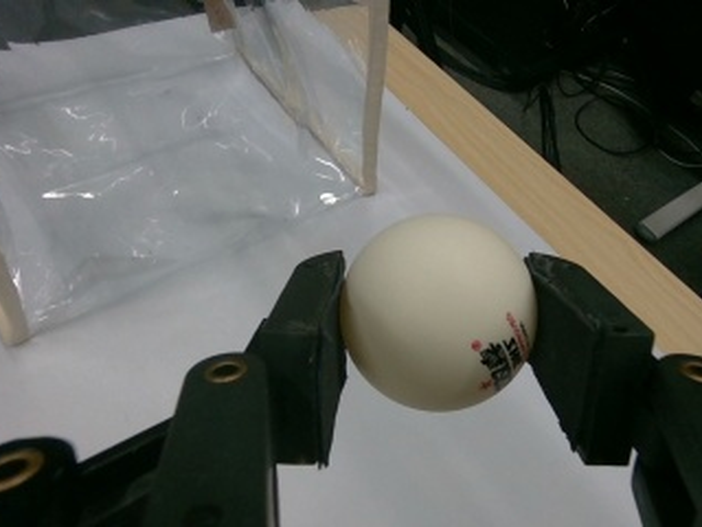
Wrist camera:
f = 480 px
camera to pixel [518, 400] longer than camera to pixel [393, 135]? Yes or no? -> no
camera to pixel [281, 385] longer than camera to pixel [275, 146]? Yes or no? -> no
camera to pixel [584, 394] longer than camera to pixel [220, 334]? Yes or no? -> no
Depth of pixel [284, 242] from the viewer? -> Estimated at 13.0 inches.
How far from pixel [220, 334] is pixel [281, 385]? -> Approximately 8.9 inches.
